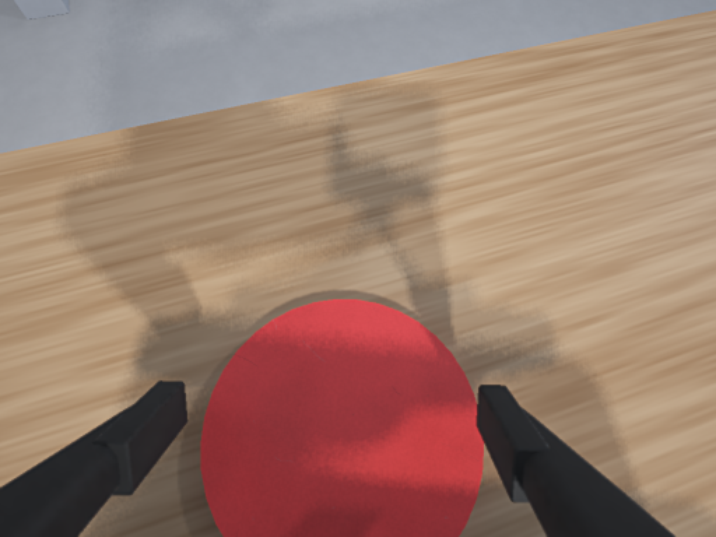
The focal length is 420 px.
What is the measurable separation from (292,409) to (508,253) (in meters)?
0.105

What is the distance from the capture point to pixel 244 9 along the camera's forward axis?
1.644 meters

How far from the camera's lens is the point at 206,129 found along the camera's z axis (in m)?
0.195

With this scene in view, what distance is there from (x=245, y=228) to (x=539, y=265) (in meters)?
0.122

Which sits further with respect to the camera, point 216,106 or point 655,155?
point 216,106

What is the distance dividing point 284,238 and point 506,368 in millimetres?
100

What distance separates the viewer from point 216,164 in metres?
0.187

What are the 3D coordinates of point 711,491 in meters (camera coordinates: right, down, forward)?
(0.118, 0.075, 0.141)

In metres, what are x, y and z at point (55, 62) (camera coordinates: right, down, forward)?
(-1.067, -0.727, 1.486)

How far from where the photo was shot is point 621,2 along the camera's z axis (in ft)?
5.786

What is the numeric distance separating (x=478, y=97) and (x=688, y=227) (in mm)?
111

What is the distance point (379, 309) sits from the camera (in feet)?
0.519

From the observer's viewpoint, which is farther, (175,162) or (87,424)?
(175,162)

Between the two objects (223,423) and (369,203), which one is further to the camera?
(369,203)

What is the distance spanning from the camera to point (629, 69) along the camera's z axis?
22.4 centimetres

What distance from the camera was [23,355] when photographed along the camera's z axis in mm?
150

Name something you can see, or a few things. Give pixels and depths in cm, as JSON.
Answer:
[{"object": "coaster", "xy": [341, 430], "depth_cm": 14.0}]

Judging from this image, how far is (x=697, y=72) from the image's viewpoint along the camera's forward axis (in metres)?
0.225
